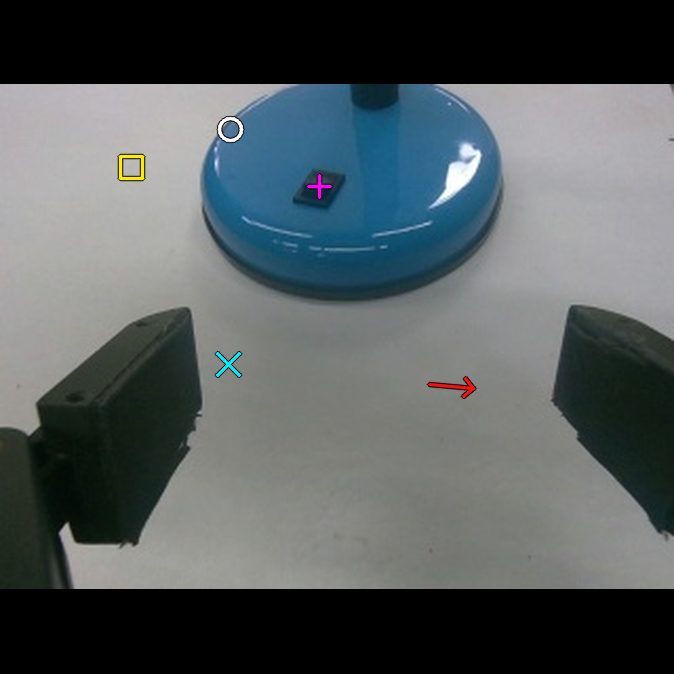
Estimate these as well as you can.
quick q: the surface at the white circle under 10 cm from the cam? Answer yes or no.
No.

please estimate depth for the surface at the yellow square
Approximately 24.1 cm.

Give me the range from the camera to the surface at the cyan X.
Approximately 17.0 cm.

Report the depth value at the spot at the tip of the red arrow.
Approximately 15.8 cm.

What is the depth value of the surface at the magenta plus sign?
Approximately 18.4 cm.

